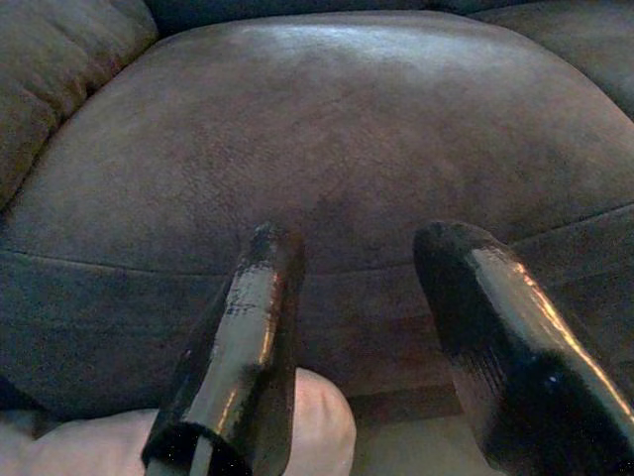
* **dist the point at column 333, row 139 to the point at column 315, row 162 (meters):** 0.025
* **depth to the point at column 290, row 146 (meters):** 0.273
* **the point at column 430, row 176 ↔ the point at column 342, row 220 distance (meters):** 0.068
